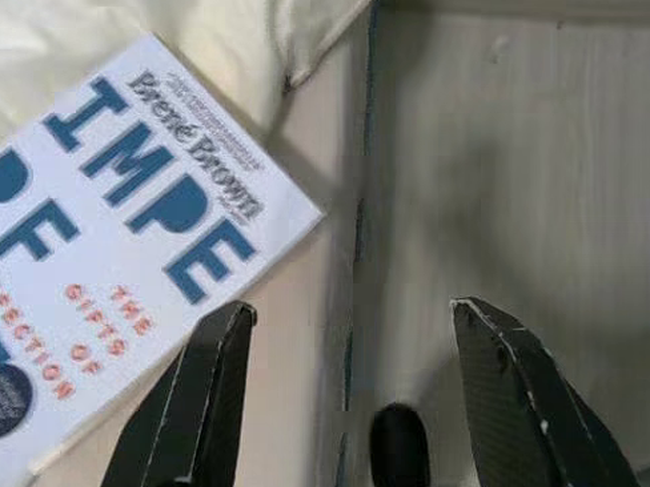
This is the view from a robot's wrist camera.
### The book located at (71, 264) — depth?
267 mm.

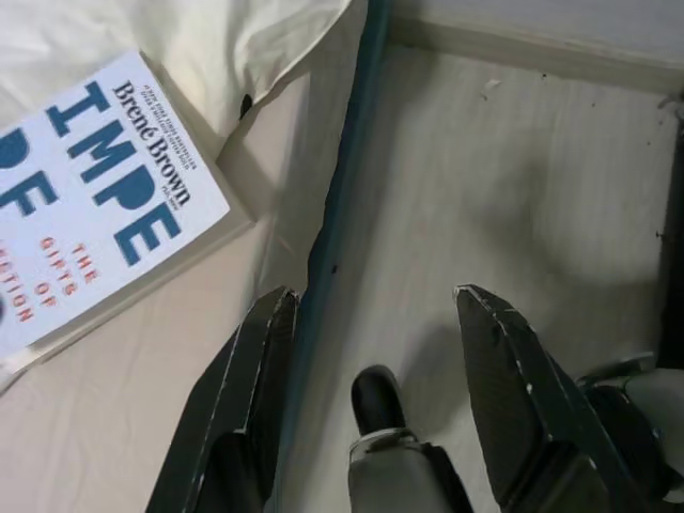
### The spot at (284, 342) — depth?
96 mm.

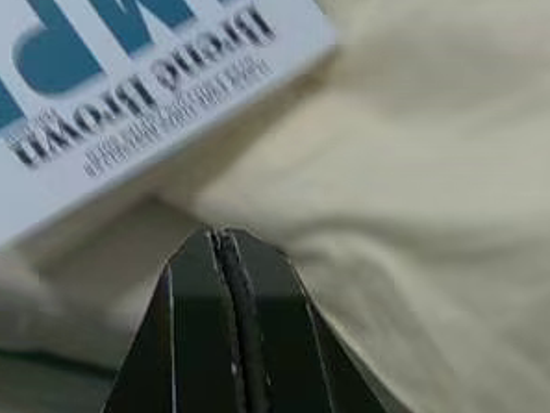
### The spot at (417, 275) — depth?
240 mm.

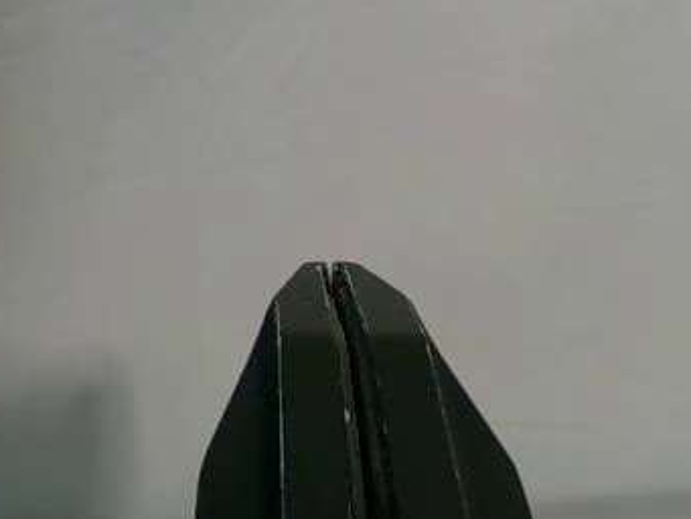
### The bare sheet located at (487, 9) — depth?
413 mm.

